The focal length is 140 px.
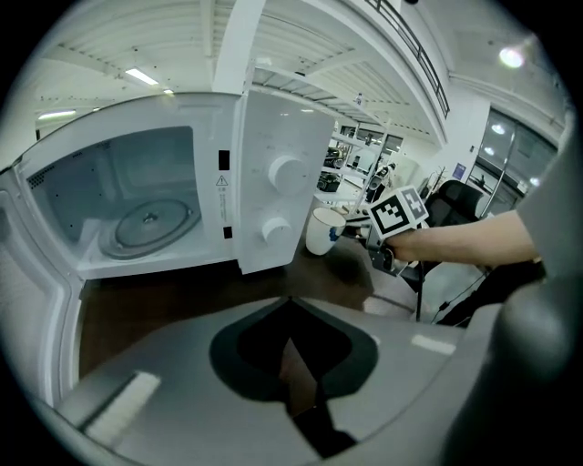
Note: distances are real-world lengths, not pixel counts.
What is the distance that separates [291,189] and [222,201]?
86mm

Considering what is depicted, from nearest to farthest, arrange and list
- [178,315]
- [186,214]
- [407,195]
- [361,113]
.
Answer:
[178,315] → [407,195] → [186,214] → [361,113]

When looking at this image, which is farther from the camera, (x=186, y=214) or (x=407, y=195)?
(x=186, y=214)

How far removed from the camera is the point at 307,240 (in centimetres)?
30.3

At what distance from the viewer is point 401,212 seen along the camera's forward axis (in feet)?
0.620

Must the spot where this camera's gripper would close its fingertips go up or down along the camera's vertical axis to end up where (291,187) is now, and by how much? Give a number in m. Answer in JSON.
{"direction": "up", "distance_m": 0.100}

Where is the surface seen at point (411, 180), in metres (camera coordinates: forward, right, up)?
(3.344, 3.814, 1.637)

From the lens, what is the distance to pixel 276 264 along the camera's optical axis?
0.237 metres

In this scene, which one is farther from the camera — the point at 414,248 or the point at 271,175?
the point at 414,248

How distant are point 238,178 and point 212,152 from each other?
0.041 metres

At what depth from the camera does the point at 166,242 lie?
0.190 m

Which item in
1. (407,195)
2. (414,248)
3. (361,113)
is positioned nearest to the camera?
(407,195)

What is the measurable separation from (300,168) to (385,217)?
0.180 meters

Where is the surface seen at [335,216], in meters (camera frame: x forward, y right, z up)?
(0.296, 0.102, 0.037)

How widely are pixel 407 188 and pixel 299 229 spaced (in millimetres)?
206

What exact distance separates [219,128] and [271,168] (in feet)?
0.216

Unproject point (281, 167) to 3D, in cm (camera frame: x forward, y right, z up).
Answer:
(12.3, -0.8, 6.1)

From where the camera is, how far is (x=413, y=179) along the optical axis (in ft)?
10.935

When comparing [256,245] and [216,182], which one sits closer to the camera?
[216,182]

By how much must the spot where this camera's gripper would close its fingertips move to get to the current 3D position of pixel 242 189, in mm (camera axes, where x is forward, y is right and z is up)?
(24, -56, 97)

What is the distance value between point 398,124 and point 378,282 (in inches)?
222.33

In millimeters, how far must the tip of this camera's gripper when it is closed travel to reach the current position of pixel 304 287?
135

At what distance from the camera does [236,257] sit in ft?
0.738

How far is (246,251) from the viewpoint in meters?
0.191

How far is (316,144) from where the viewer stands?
0.419ft

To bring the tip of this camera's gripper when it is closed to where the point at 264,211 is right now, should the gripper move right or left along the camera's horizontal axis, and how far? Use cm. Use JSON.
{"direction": "left", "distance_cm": 3.7}

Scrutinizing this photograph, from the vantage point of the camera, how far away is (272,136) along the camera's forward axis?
0.354 ft
